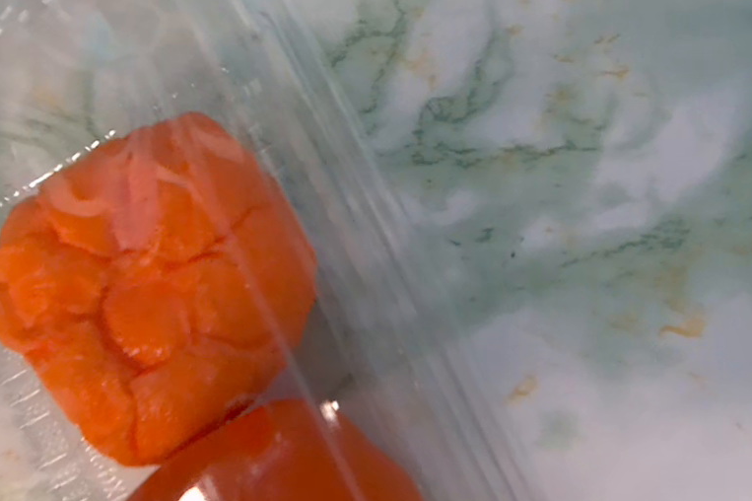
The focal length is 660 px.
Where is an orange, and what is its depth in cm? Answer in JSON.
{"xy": [154, 263], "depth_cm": 12.9}
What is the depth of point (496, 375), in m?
0.160
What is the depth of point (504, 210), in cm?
16.2
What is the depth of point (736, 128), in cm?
15.5
